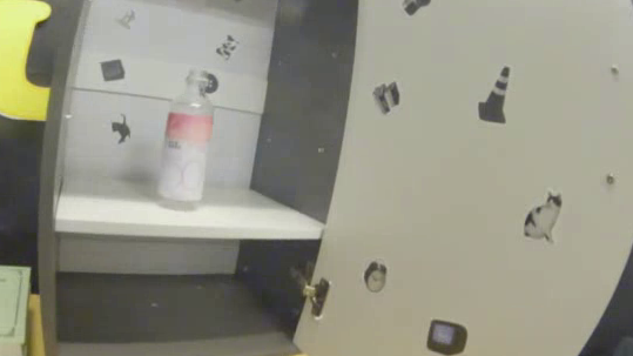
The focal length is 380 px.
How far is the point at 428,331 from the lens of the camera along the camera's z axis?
37.7 cm

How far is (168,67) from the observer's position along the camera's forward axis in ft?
2.15

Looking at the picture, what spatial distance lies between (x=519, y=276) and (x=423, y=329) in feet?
0.44

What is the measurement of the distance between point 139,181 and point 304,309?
39.9 centimetres

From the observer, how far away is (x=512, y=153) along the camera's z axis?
33.4 centimetres

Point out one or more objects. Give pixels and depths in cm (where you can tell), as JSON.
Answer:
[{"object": "white shelf", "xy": [181, 221], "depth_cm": 43.4}, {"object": "cabinet", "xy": [169, 114]}]

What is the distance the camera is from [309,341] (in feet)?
1.76

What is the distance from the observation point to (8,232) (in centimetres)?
63.3

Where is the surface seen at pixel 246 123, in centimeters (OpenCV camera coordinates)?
(-14.4, -12.9, 76.8)

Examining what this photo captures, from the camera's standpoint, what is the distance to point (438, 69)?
0.41 meters

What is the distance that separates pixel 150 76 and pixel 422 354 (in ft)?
2.21

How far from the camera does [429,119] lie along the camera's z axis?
422 millimetres

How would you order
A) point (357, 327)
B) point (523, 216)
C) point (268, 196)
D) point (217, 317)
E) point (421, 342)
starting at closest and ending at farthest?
point (523, 216)
point (421, 342)
point (357, 327)
point (217, 317)
point (268, 196)

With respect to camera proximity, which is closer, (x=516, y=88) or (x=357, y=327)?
(x=516, y=88)

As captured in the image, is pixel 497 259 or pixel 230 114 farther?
pixel 230 114

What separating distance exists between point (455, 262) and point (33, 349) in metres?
0.71

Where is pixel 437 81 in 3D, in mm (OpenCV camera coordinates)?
(148, -124, 414)

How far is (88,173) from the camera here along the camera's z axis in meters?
0.60
